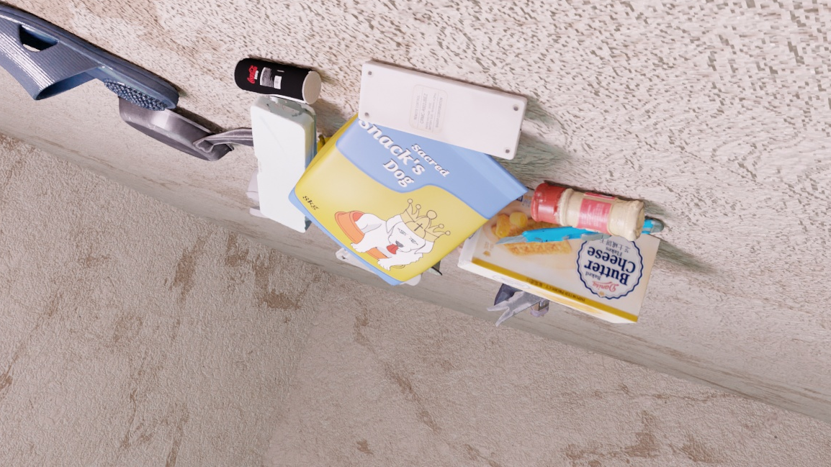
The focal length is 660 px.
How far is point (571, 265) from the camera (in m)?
0.731
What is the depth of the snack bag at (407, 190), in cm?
63.5
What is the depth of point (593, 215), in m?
0.648
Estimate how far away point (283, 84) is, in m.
0.606
